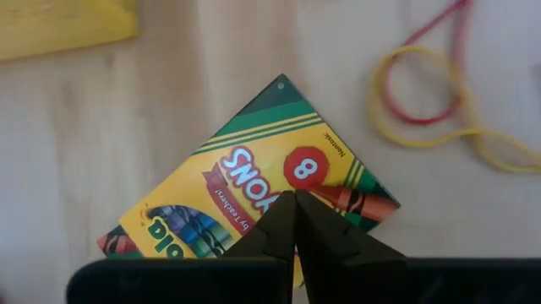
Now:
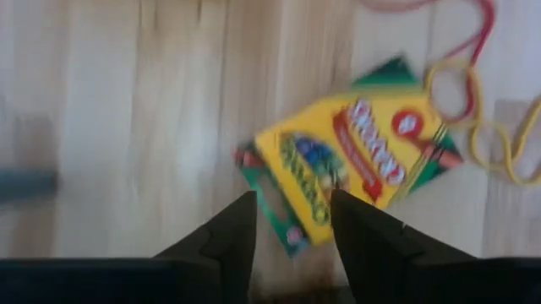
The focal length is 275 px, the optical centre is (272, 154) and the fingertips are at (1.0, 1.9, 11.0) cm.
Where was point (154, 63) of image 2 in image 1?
[75, 142]
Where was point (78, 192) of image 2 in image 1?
[22, 299]
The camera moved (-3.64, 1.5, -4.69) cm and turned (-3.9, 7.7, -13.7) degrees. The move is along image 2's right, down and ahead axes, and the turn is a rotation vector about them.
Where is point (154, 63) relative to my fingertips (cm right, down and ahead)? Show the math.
Same point in image 1: (75, 142)
Lens distortion: small
Corrected for the turn = (75, 142) rotated by (3.9, -7.7, 13.7) degrees = (22, 64)
Shift in x = 22 - 154 = -132 px
Pixels from centre = 22 - 272 = -250 px
Depth = (focal length × move right - pixels from centre × move ahead) / shift = (275 × (-3.64) - (-250) × (-4.69)) / (-132) = (-1001 - 1172.5) / (-132) = -2173.5 / (-132) = 16.5 cm
Right of the camera = (x - centre x) × depth / focal length = (154 - 272) × 16.5 / 275 = -7.1 cm
Down from the camera = (y - centre y) × depth / focal length = (63 - 154) × 16.5 / 275 = -5.5 cm
Offset = (right, down, depth) - fingertips = (-7.1, -5.5, 16.5) - (1.0, 1.9, 11.0) = (-8.1, -7.4, 5.5) cm
Would closing now pinch that exact spot? no
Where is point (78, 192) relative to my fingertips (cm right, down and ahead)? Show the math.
Same point in image 1: (22, 299)
Lens distortion: small
Corrected for the turn = (22, 299) rotated by (3.9, -7.7, 13.7) degrees = (-77, 221)
Shift in x = -77 - 78 = -155 px
Pixels from centre = -77 - 272 = -349 px
Depth = (focal length × move right - pixels from centre × move ahead) / shift = (275 × (-3.64) - (-349) × (-4.69)) / (-155) = (-1001 - 1636.81) / (-155) = -2637.81 / (-155) = 17.0 cm
Right of the camera ≈ -12.2 cm
Down from the camera ≈ 2.3 cm
Offset = (right, down, depth) - fingertips = (-12.2, 2.3, 17.0) - (1.0, 1.9, 11.0) = (-13.2, 0.4, 6.0) cm
Would closing now pinch that exact spot? no
